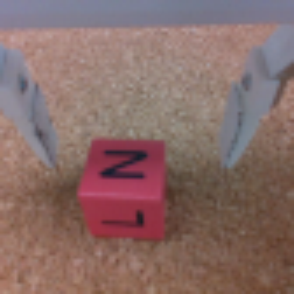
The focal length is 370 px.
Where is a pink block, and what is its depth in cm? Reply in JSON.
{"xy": [124, 190], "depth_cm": 14.3}
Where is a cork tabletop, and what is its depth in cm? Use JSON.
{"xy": [159, 54], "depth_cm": 26.9}
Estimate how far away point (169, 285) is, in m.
0.156
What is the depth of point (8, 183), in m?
0.196
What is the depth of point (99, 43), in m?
0.281
